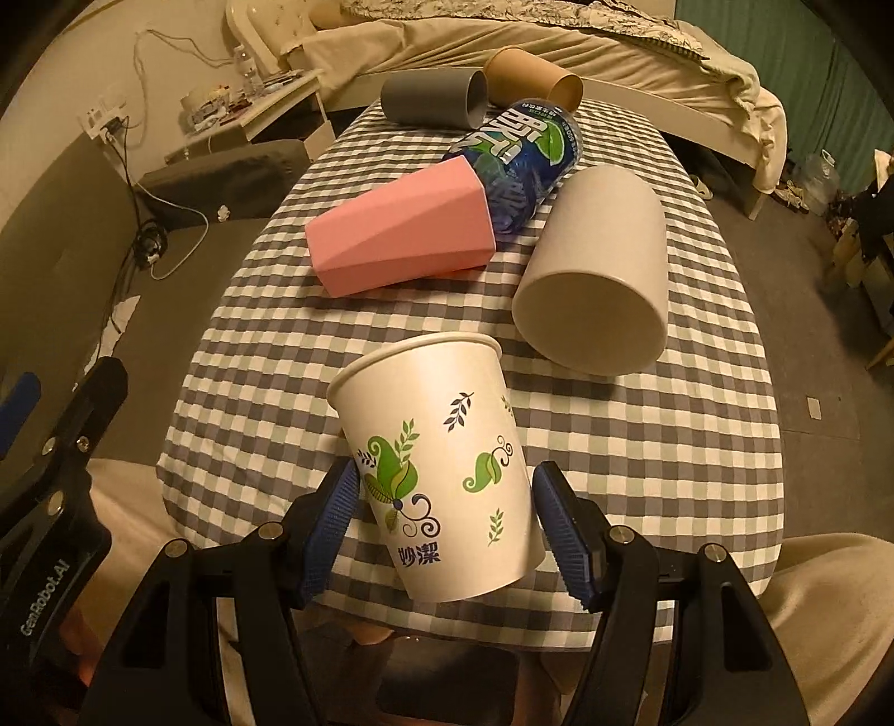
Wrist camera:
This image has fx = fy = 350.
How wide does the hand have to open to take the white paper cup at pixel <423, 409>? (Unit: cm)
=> ~5.2 cm.
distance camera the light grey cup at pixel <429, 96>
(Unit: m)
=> ~0.254 m.
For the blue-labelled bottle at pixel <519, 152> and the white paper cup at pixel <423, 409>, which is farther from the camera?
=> The blue-labelled bottle.
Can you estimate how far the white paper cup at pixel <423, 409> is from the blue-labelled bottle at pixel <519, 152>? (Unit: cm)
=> ~15.6 cm.
